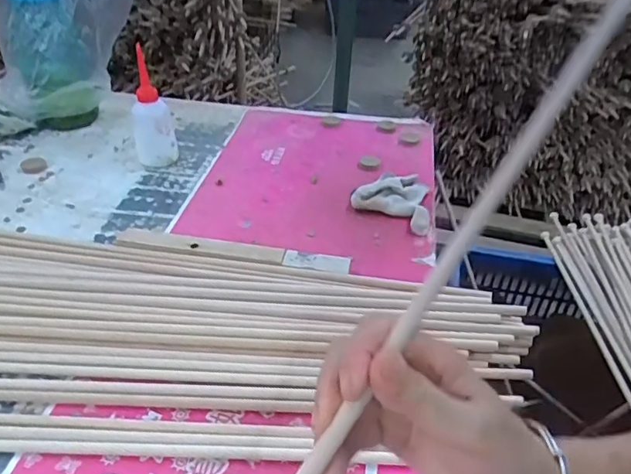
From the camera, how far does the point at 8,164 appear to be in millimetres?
823

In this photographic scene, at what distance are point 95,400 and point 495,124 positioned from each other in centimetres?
143.6

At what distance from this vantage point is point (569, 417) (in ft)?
3.420

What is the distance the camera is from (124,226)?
709mm

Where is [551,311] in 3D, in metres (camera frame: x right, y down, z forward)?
(0.510, 0.160, 1.126)

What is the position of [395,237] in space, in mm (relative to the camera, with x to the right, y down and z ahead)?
(107, 1, 698)

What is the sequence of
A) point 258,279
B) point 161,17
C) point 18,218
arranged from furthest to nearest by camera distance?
point 161,17 → point 18,218 → point 258,279

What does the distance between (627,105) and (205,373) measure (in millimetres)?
1471

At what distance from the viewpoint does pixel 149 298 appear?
0.573 metres

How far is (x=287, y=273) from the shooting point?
612 mm

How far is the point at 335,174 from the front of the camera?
0.839 meters

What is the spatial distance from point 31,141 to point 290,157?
0.427 meters

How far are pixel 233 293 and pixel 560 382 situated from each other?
94.5 cm

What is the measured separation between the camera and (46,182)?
31.10 inches

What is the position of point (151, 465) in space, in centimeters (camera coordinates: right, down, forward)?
(-13.6, 19.0, 44.3)

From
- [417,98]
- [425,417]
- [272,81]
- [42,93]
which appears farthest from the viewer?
[272,81]

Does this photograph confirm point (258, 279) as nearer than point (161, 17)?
Yes

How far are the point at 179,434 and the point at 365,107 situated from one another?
2.410 meters

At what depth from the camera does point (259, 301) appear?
568 mm

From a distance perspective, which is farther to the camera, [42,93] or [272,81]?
[272,81]

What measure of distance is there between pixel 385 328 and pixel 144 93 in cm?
64.1

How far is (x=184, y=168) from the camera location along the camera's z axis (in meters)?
0.831

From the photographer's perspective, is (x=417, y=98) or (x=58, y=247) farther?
(x=417, y=98)
